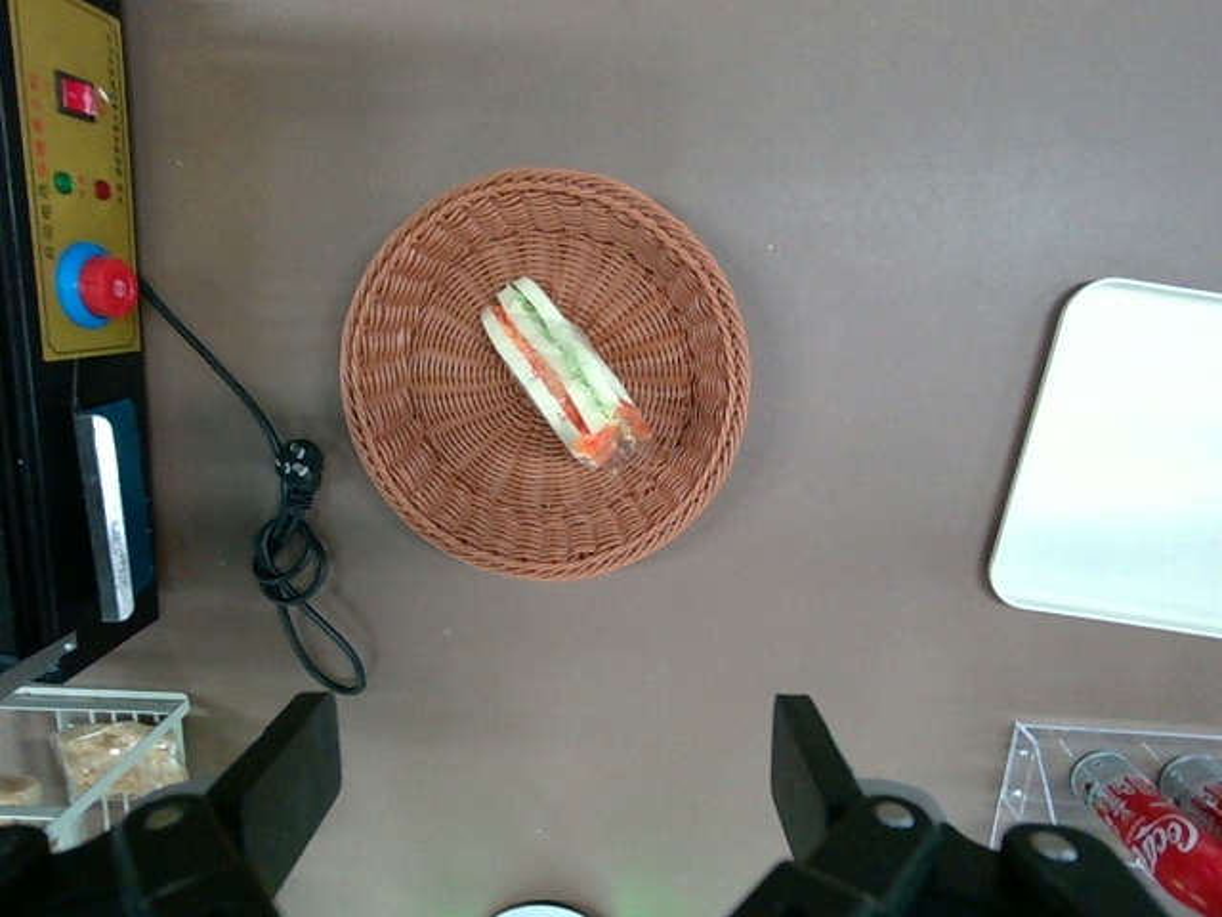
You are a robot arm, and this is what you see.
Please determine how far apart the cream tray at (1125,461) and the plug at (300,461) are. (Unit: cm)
64.6
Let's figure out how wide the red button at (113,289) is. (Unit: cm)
3.7
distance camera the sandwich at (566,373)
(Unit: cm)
48.1
